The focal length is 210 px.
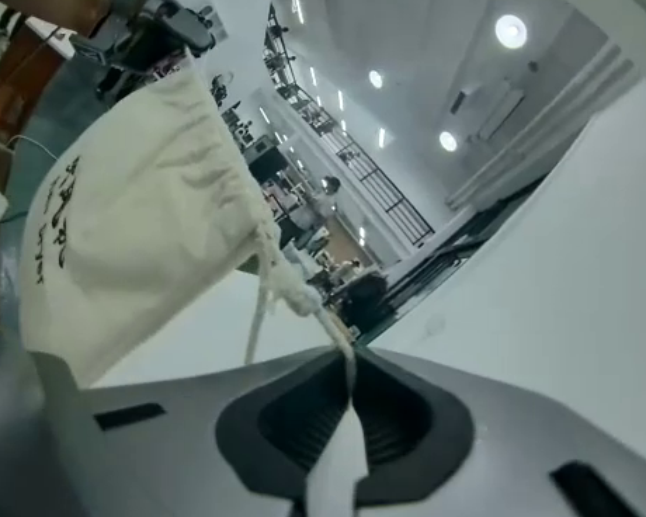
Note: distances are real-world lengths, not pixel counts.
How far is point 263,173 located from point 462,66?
515.2 centimetres

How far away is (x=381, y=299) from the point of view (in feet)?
12.884

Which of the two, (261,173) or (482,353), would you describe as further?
(261,173)

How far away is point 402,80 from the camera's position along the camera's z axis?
498.3 cm

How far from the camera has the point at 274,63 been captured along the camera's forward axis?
581.3 centimetres

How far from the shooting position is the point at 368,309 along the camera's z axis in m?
3.767

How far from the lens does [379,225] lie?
6.083m

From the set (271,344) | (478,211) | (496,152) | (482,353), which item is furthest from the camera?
(478,211)

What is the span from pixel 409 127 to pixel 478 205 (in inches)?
144.20

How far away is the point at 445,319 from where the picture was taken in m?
0.840

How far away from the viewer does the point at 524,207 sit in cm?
110.1

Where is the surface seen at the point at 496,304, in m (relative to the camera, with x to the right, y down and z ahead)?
(0.636, 0.185, 0.628)

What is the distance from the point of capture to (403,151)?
6.541 metres

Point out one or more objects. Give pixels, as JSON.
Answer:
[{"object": "cord", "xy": [309, 304]}]

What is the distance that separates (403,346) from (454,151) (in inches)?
248.87

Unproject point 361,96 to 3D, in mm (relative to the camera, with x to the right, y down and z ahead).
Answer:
(1260, -5973, 6443)

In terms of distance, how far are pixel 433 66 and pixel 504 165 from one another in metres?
3.277
